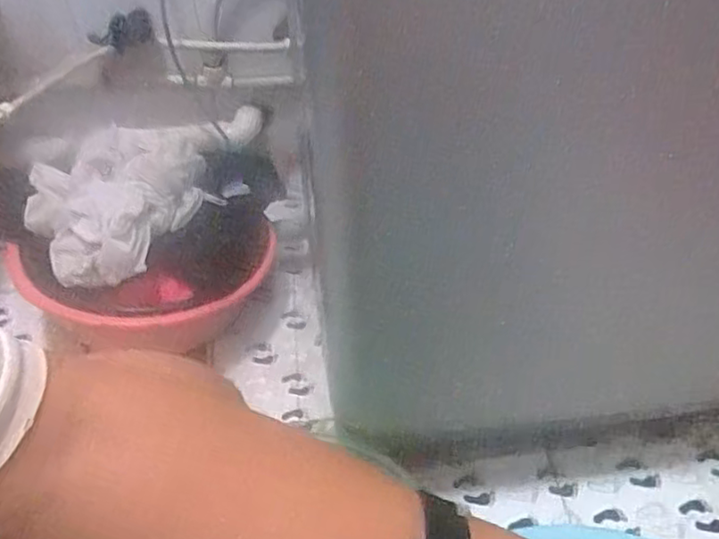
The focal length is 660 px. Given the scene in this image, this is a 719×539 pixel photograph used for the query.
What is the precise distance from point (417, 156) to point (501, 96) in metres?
0.274

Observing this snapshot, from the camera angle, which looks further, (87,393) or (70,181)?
(70,181)

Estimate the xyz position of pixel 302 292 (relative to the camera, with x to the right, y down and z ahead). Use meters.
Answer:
(-0.089, 0.036, 1.037)

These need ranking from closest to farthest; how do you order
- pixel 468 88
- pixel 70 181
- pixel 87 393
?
pixel 87 393, pixel 468 88, pixel 70 181

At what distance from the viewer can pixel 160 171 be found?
2.870ft

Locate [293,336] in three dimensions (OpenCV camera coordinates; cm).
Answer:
(-10.0, 10.3, 100.6)

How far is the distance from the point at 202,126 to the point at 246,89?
0.345ft

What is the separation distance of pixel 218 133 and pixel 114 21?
0.249m

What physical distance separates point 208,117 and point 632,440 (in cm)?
87.6

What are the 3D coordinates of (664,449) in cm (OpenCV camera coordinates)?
(37.5, 22.1, 81.3)

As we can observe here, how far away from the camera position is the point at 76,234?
805mm

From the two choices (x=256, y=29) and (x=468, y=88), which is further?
(x=256, y=29)

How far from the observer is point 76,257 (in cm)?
80.8

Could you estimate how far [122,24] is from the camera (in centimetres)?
112.8

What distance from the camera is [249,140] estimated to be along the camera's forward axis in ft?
3.977

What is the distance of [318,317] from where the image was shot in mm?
1024

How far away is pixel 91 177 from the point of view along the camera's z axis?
855mm

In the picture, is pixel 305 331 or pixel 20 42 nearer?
pixel 305 331

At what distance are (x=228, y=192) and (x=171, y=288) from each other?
0.590 feet

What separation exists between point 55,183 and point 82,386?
65.8 cm

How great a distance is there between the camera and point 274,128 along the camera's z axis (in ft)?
3.913

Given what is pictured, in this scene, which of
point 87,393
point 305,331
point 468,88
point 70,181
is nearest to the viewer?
point 87,393

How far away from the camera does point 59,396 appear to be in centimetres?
25.2
